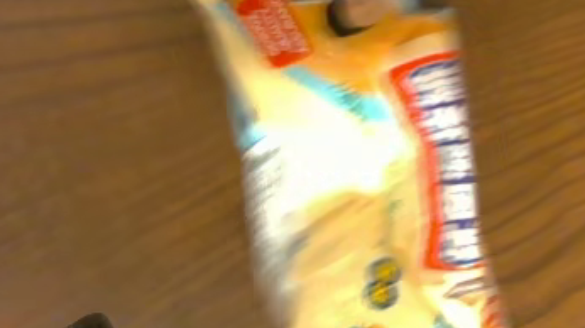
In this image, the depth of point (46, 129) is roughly 26 cm.
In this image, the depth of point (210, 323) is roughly 25 cm.
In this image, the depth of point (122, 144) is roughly 26 cm.
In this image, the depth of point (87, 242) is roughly 25 cm.
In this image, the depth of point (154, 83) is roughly 26 cm.
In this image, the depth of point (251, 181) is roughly 26 cm.
